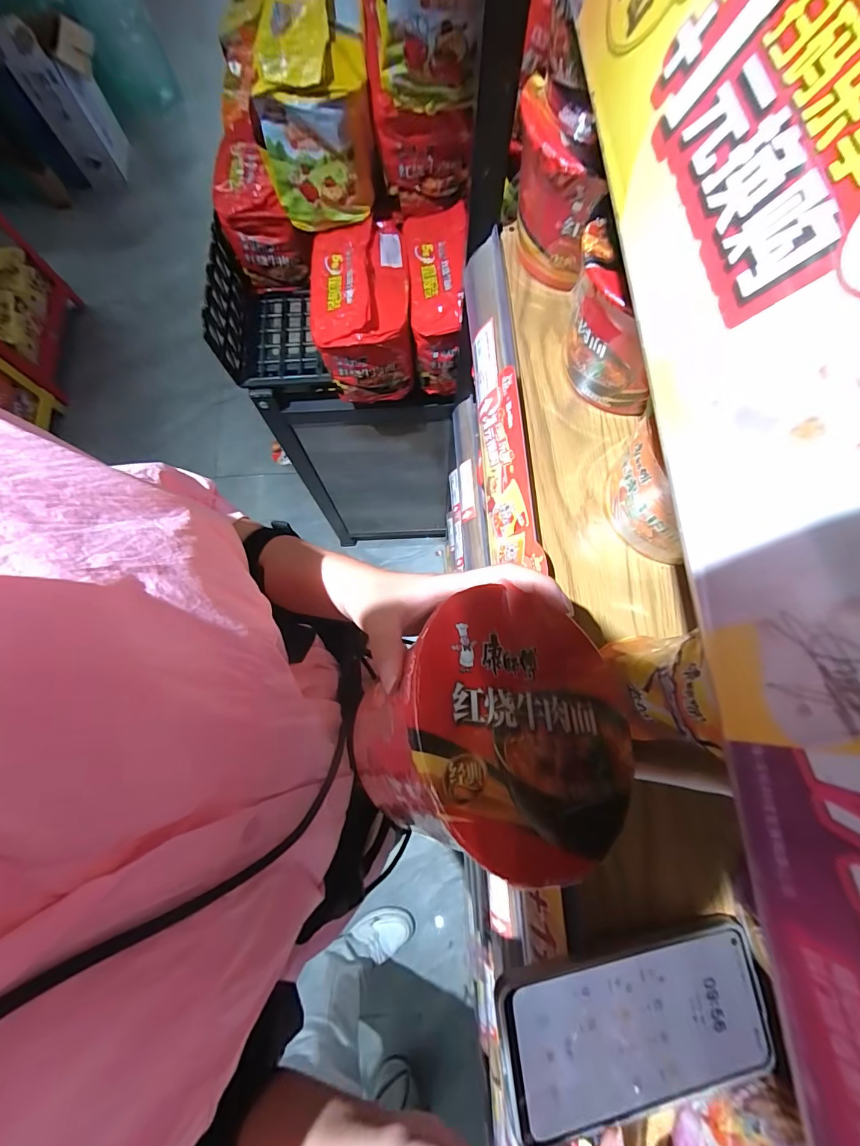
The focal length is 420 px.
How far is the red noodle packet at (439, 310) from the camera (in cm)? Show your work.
Opposite edges: (440, 211), (439, 396)
Physical size ~ 27.9 cm
Apparent size = sqrt((440 - 439)**2 + (396 - 211)**2) = 185 px
Distance from the camera = focal length * physical size / apparent size = 420 * 27.9 / 185 = 63.3 cm
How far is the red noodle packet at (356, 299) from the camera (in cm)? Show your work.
Opposite edges: (356, 224), (367, 404)
Physical size ~ 27.0 cm
Apparent size = sqrt((367 - 356)**2 + (404 - 224)**2) = 180 px
Distance from the camera = focal length * physical size / apparent size = 420 * 27.0 / 180 = 63.0 cm
